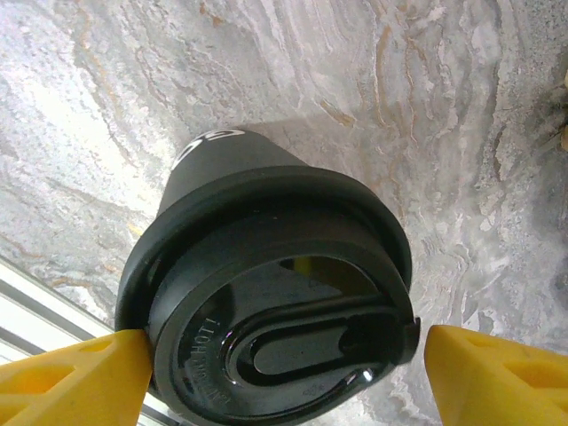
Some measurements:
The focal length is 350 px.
How far off is the spot at pixel (241, 213) from whoever took this picture? Roughly is fine.
Answer: ~9 cm
How far is the takeout coffee seen at (266, 231) from me, looking through this camera? Roughly is fine.
Answer: ~8 cm
Tell me the distance from the viewpoint to the spot at pixel (319, 20). Roughly is fine.
Answer: ~17 cm
How far back from the spot at pixel (337, 395) is the spot at pixel (400, 206) along the optical axis? Roughly is fine.
Answer: ~13 cm
